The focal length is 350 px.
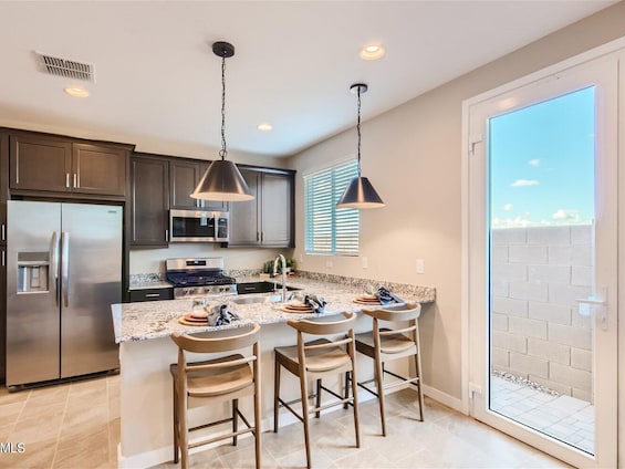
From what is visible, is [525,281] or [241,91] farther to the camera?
[241,91]

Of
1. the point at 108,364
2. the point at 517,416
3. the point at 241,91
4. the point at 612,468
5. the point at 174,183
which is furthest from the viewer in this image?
the point at 174,183

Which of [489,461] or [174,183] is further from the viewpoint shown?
[174,183]

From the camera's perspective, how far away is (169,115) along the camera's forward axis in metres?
3.48

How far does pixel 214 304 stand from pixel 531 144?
2.42 metres

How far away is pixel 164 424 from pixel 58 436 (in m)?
0.96

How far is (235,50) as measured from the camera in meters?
2.29

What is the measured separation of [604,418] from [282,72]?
2.99 m

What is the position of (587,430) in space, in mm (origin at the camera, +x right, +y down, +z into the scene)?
(1614, 1153, 2085)

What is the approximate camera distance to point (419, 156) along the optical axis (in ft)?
10.2

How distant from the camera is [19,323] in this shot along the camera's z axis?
10.3ft

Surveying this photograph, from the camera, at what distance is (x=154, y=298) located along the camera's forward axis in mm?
3830

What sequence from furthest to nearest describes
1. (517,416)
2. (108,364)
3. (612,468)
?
(108,364), (517,416), (612,468)

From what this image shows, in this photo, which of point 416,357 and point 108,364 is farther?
point 108,364

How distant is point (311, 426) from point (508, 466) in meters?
1.26

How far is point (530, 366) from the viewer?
2399 mm

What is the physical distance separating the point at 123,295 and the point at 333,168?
2804 mm

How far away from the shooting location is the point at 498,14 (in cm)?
203

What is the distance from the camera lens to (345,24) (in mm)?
2071

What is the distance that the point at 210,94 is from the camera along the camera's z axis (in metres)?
2.98

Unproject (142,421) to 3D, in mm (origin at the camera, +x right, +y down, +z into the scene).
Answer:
(-1042, 1144, 2070)

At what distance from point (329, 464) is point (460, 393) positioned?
1.25 m

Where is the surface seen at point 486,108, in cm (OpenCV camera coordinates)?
(128, -93, 260)
